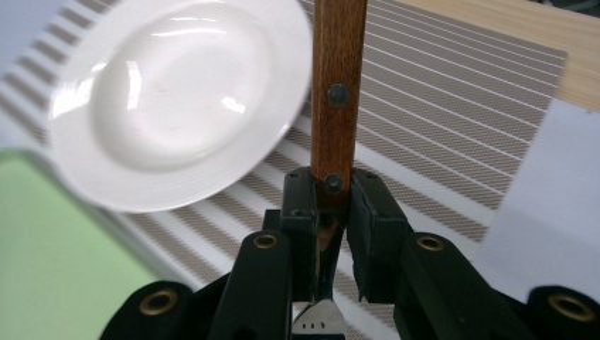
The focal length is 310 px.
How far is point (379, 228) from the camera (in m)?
0.071
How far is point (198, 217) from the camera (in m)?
0.222
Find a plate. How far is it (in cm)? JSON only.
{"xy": [177, 95], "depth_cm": 25.5}
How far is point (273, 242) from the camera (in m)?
0.069
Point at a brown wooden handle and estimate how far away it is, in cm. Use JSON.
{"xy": [338, 24], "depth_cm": 7.2}
